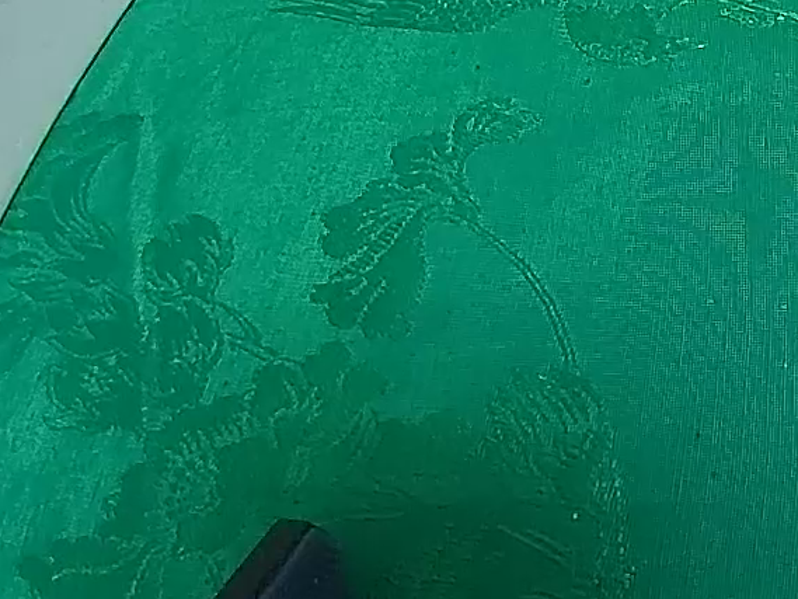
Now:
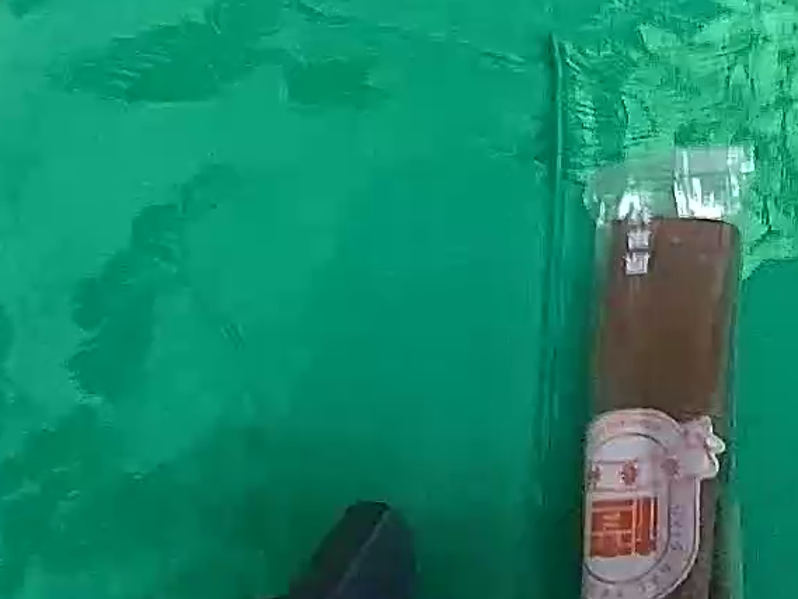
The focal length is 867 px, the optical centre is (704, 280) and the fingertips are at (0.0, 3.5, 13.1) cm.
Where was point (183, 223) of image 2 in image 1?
[456, 154]
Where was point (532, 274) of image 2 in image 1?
out of view
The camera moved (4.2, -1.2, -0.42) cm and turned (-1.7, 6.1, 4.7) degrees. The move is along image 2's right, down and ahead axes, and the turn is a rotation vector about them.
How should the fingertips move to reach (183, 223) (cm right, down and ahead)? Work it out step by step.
Same point in image 1: (456, 154)
Lens distortion: too large to triangulate
Depth ≈ 15.5 cm
Right of the camera ≈ -10.8 cm
Down from the camera ≈ -1.2 cm
From the fingertips = (right, down, depth) − fingertips = (-10.8, -1.2, 15.5) − (0.0, 3.5, 13.1) = (-10.8, -4.7, 2.4) cm
Is that point where the fingertips would close? no
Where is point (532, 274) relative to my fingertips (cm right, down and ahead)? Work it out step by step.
Same point in image 1: out of view, so can't triangulate
Depth ≈ 15.0 cm
Right of the camera = (x − centre x) × depth / focal length = (532 − 704) × 15.0 / 867 = -3.0 cm
Down from the camera = (y − centre y) × depth / focal length = (274 − 280) × 15.0 / 867 = -0.1 cm
From the fingertips = (right, down, depth) − fingertips = (-3.0, -0.1, 15.0) − (0.0, 3.5, 13.1) = (-3.0, -3.6, 1.9) cm
Is that point where the fingertips would close? no
